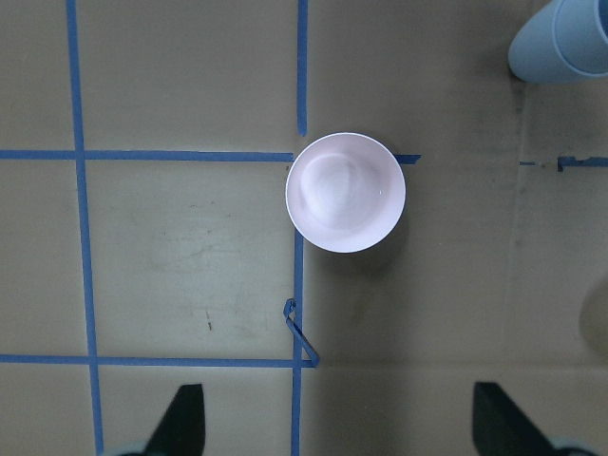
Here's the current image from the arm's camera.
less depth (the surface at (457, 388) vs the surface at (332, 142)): surface at (332, 142)
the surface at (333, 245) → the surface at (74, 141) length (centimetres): 30.0
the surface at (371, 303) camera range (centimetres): 50.3
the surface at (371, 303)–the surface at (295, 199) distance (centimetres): 15.0
